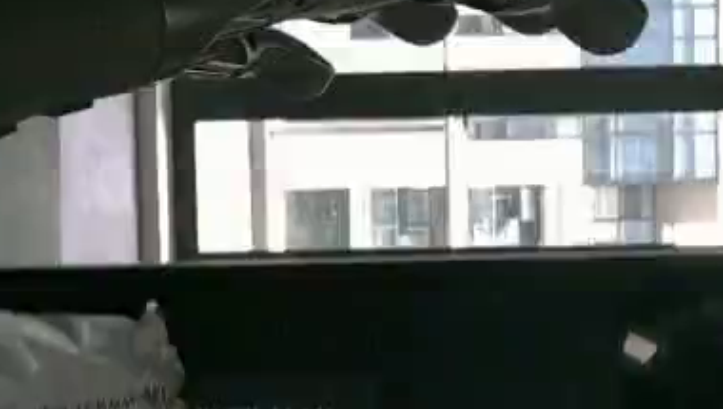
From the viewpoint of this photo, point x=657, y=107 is 2.384 m away.
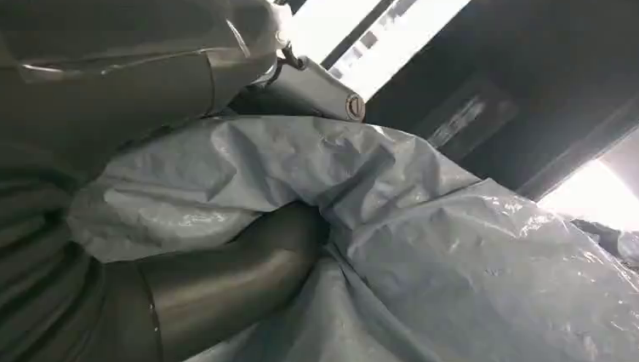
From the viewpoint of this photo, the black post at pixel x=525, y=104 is 0.300 m away.
